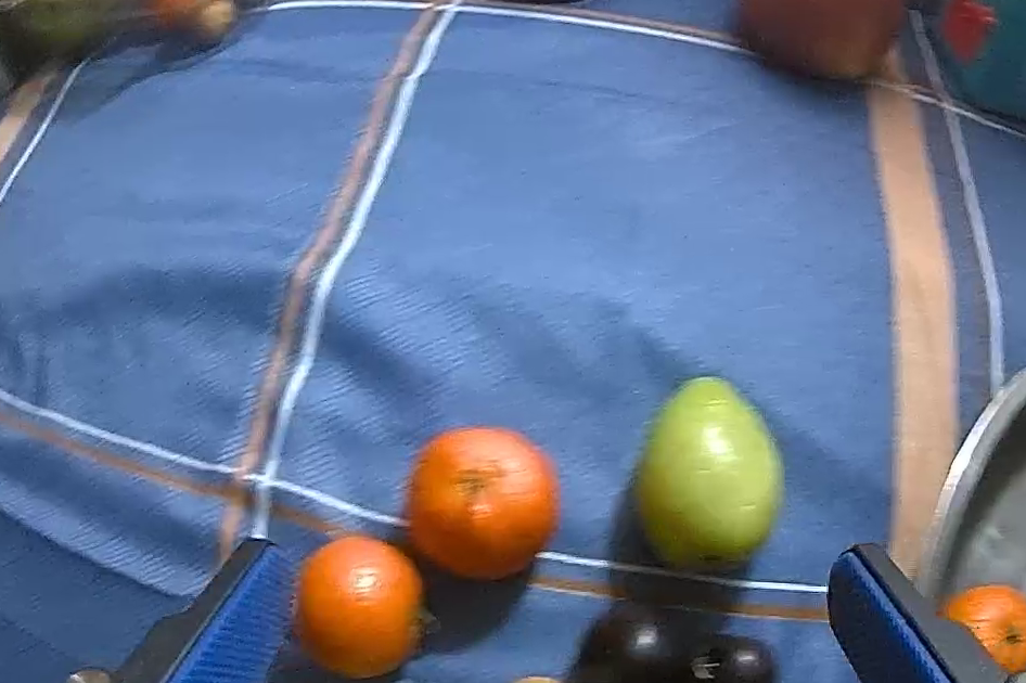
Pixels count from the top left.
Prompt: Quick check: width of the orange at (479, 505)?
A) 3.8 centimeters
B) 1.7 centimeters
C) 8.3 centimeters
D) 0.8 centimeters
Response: A

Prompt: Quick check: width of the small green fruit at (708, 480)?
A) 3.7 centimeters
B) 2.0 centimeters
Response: A

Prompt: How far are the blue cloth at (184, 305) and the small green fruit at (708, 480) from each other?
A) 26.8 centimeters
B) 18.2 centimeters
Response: B

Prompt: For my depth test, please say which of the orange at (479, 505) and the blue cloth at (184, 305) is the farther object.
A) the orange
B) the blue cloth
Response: B

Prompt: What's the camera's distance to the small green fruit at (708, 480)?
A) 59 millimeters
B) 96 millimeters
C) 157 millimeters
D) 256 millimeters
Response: C

